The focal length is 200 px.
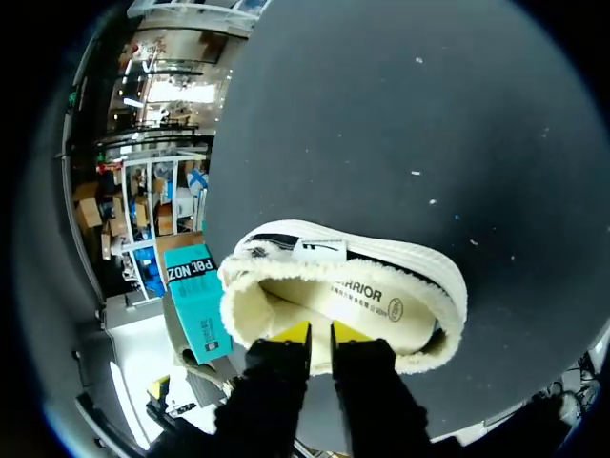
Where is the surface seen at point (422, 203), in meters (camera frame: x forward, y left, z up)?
(0.122, -0.072, 0.028)

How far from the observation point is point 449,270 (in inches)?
3.92

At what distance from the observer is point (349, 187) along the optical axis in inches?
6.41

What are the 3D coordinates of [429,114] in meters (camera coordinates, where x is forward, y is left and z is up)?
(0.101, -0.077, 0.090)

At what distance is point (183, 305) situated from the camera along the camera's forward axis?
373 mm

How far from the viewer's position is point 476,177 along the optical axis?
0.091 meters

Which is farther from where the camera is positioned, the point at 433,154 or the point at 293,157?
the point at 293,157

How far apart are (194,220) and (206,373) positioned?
71.31 inches

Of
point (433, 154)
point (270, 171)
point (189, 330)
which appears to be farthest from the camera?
point (189, 330)

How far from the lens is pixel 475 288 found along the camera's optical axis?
102mm

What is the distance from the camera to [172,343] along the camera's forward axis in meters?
1.328

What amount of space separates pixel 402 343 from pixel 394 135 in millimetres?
145

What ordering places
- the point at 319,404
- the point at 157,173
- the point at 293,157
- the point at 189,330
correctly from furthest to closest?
the point at 157,173, the point at 189,330, the point at 319,404, the point at 293,157

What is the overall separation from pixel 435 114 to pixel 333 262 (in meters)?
0.122

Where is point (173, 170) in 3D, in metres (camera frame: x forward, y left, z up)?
(1.838, 1.741, 0.895)

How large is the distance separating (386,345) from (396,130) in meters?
0.141

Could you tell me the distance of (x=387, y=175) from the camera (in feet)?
0.447

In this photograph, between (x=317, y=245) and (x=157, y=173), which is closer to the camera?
(x=317, y=245)

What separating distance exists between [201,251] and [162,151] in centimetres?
233.1

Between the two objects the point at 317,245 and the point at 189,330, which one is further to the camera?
the point at 189,330

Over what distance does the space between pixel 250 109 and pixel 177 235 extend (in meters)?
2.085

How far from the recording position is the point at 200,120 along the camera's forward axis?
9.970ft

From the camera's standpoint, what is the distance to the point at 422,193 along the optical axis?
12.0 cm
